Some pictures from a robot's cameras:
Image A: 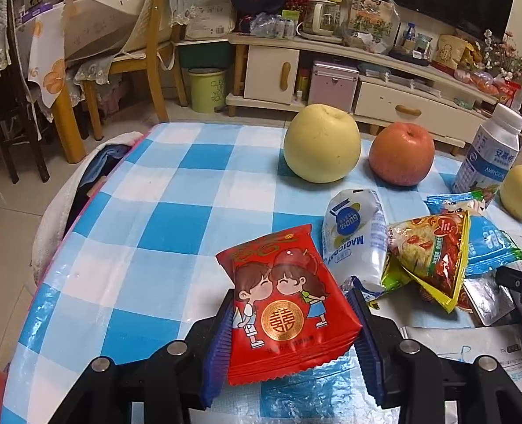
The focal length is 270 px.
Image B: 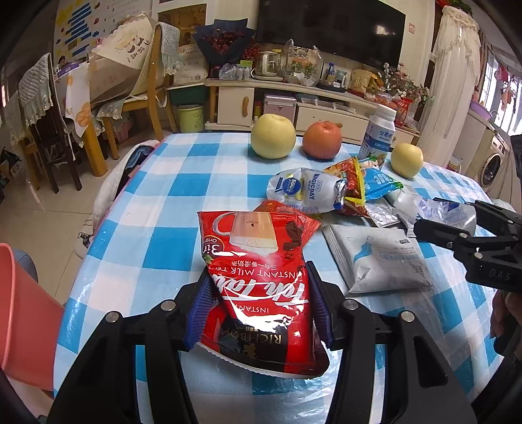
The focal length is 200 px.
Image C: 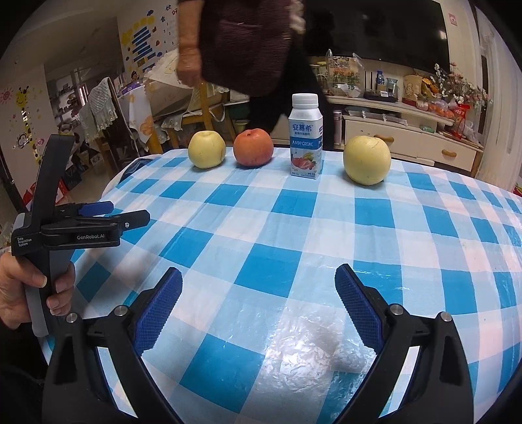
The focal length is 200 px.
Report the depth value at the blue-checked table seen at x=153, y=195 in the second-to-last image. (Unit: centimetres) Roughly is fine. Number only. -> 25
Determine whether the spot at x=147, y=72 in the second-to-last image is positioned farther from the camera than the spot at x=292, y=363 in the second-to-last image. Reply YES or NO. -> YES.
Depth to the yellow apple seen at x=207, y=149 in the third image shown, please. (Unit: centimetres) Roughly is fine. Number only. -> 37
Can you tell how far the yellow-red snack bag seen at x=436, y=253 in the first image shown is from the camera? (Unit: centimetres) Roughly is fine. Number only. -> 15
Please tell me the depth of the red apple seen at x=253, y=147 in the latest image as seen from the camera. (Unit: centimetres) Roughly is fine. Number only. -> 35
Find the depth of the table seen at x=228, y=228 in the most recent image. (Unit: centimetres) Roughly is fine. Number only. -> 25
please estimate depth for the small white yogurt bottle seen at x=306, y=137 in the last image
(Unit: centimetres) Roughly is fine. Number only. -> 28
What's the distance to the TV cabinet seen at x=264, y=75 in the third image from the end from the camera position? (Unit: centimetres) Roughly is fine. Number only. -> 119
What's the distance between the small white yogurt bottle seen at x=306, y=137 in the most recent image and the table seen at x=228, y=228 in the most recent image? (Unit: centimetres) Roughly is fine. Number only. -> 17
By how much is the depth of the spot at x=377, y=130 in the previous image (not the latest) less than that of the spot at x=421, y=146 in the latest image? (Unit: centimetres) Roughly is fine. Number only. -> 65
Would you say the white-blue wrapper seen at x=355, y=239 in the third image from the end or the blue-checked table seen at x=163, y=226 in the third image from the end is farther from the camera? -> blue-checked table
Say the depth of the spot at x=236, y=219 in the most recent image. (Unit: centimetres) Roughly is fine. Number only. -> 26
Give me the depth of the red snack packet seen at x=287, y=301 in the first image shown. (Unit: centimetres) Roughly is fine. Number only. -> 10
